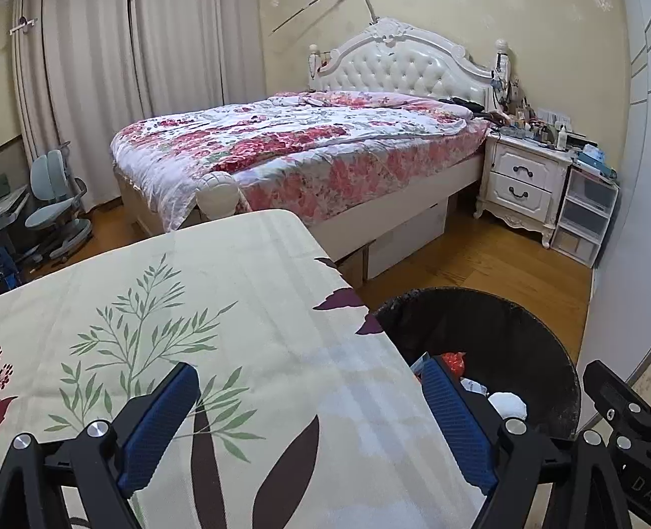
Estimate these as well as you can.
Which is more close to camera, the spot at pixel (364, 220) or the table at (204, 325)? the table at (204, 325)
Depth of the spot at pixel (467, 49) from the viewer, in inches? approximately 64.2in
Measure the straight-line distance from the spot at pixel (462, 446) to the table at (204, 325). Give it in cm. approximately 22.7cm
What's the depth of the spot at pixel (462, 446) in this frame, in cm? approximately 7.6cm
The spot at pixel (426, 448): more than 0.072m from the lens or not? yes
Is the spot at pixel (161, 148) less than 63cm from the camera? no
